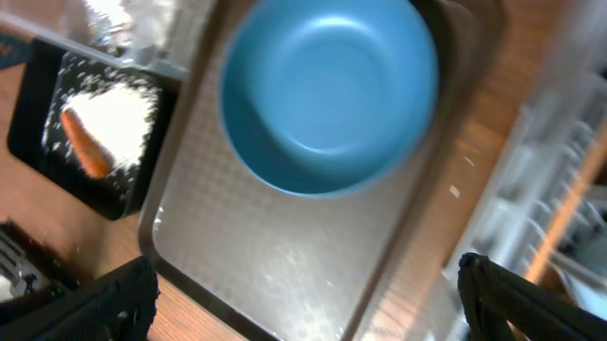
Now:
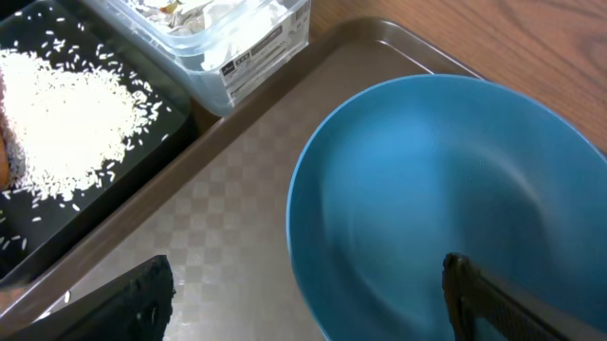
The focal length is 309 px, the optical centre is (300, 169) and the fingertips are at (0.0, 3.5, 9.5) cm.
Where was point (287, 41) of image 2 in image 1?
[192, 11]
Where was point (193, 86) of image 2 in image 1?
[156, 72]
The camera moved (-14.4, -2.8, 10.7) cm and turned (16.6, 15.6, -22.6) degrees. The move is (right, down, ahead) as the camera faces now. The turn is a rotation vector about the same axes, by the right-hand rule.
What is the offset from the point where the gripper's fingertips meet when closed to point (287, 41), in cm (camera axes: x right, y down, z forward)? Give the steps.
Same point in image 1: (192, 11)
Lens distortion: small
With the camera's turn undone = (192, 11) rotated by (-16.6, -15.6, 22.6) degrees = (163, 56)
Parallax in x = 163 − 287 = -124 px
Pixels from centre = 163 − 300 = -137 px
Depth = (focal length × move right − pixels from centre × move ahead) ÷ parallax = (309 × (-14.4) − (-137) × 10.7) ÷ (-124) = (-4449.6 − (-1465.9)) ÷ (-124) = -2983.7 ÷ (-124) = 24.1 cm
Right of the camera = (x − centre x) × depth ÷ focal length = (287 − 300) × 24.1 ÷ 309 = -1.0 cm
Down from the camera = (y − centre y) × depth ÷ focal length = (41 − 169) × 24.1 ÷ 309 = -10.0 cm
Offset = (right, down, depth) − fingertips = (-1.0, -10.0, 24.1) − (0.0, 3.5, 9.5) = (-1.0, -13.5, 14.6) cm
Between the fingers? no
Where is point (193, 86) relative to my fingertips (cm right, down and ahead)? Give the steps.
Same point in image 1: (156, 72)
Lens distortion: small
With the camera's turn undone = (156, 72) rotated by (-16.6, -15.6, 22.6) degrees = (93, 87)
Parallax in x = 93 − 193 = -100 px
Pixels from centre = 93 − 300 = -207 px
Depth = (focal length × move right − pixels from centre × move ahead) ÷ parallax = (309 × (-14.4) − (-207) × 10.7) ÷ (-100) = (-4449.6 − (-2214.9)) ÷ (-100) = -2234.7 ÷ (-100) = 22.3 cm
Right of the camera = (x − centre x) × depth ÷ focal length = (193 − 300) × 22.3 ÷ 309 = -7.7 cm
Down from the camera = (y − centre y) × depth ÷ focal length = (86 − 169) × 22.3 ÷ 309 = -6.0 cm
Offset = (right, down, depth) − fingertips = (-7.7, -6.0, 22.3) − (0.0, 3.5, 9.5) = (-7.7, -9.5, 12.8) cm
Between the fingers? no
